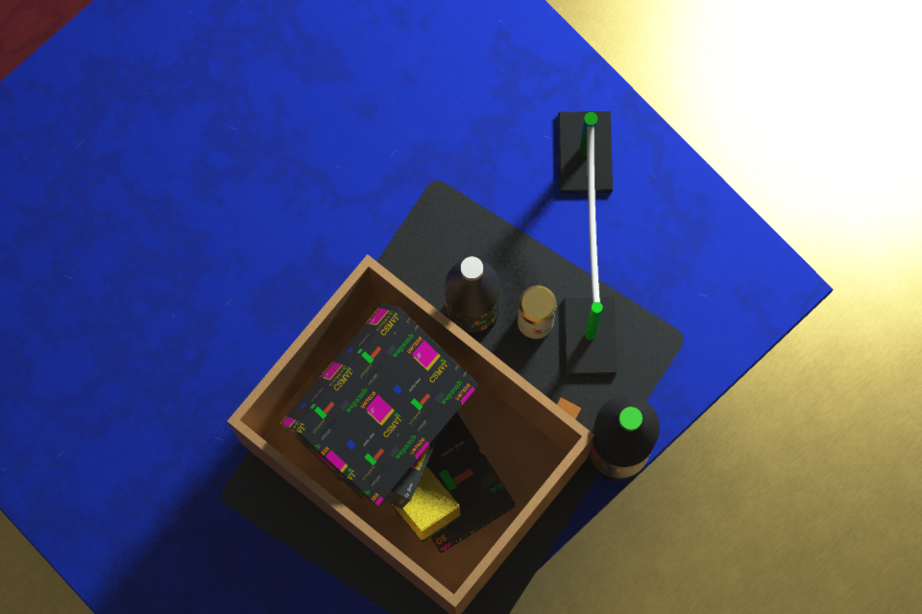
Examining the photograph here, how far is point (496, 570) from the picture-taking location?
3.462 m

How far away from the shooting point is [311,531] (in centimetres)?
348.1

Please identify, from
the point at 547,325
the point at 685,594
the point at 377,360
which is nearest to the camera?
the point at 377,360

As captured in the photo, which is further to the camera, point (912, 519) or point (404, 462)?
point (912, 519)

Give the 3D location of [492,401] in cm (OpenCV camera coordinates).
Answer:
(4.5, 13.7, 351.4)

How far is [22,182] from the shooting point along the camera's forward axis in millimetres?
3588

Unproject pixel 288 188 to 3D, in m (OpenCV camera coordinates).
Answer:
(-0.255, -0.176, 3.584)

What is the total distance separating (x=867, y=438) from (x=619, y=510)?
1.514 feet

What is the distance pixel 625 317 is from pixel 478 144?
33.9 centimetres

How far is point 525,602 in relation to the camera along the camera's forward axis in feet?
13.974

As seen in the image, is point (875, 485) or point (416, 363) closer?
point (416, 363)

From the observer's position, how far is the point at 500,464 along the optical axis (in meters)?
3.495

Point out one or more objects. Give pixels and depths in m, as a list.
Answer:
- box [379,403]: 3.257 m

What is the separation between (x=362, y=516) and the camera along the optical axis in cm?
348.2

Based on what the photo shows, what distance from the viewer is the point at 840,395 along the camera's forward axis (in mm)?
4330

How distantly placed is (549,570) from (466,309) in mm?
1041

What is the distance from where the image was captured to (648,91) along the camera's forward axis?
4.446m

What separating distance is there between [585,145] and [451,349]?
1.181 feet
